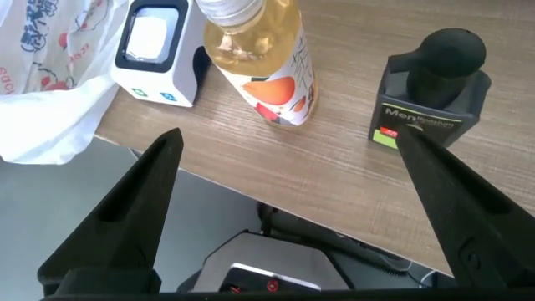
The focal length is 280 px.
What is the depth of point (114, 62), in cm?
32.6
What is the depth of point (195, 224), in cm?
106.3
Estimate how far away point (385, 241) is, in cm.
24.9
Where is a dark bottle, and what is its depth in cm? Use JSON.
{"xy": [430, 88], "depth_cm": 15.8}
